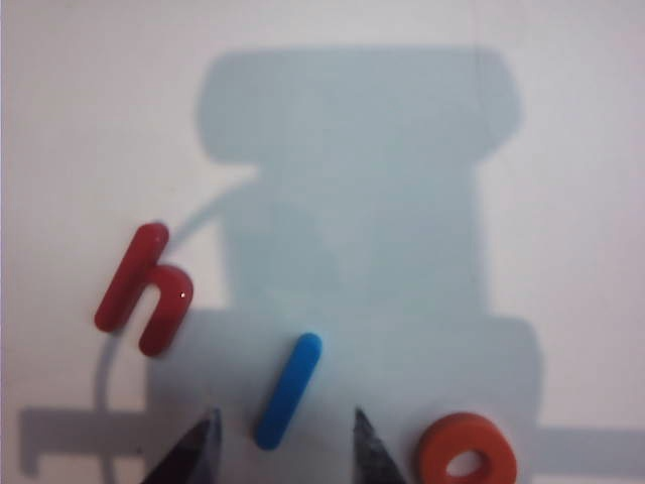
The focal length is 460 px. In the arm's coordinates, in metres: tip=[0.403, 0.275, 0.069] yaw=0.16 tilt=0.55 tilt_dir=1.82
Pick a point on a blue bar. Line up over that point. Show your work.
Blue bar: at (288, 388)
Going straight down, the gripper lands at: (301, 380)
Gap right in the image ≈ -0.003 m
Gap up in the image ≈ -0.002 m
Image right, in the arm's axes = (cos(yaw), sin(yaw)) = (cos(0.16), sin(0.16)) = (0.987, 0.159)
Image up, in the arm's axes = (-sin(yaw), cos(yaw)) = (-0.159, 0.987)
Move = gap right · image right + gap up · image up = -0.003 · (0.987, 0.159) + (-0.002) · (-0.159, 0.987) = (-0.003, -0.002) m
Goal = tip + move = (0.403, 0.275) + (-0.003, -0.002) = (0.400, 0.273) m
Distance to move = √((-0.003)² + (-0.002)²) = 0.004 m
Lined up before moving (within 0.02 m)? 0.004 < 0.02, so yes
